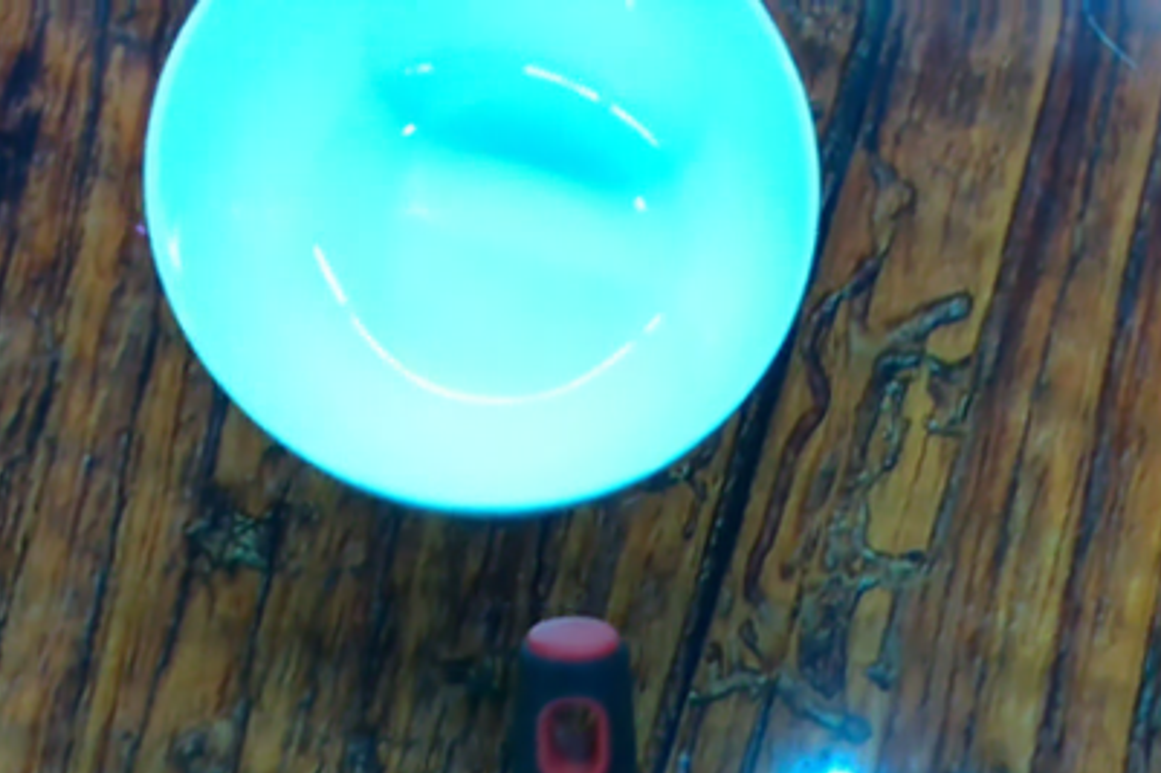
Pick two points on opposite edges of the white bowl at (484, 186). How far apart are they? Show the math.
Real size: about 15.1 cm
Edge pixels: (157, 256), (812, 256)
Apparent size = 812 - 157 = 655 px
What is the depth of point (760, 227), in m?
0.33
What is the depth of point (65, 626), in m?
0.36
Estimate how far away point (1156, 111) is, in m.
0.40
